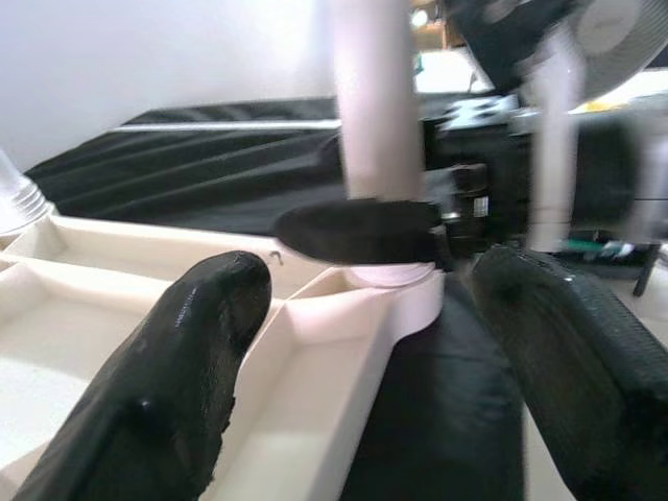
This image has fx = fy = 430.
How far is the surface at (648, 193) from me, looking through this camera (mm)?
141

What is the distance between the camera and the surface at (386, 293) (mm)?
224

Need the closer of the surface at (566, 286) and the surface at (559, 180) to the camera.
surface at (566, 286)

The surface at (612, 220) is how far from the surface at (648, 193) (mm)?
14

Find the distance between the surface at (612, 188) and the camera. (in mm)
144

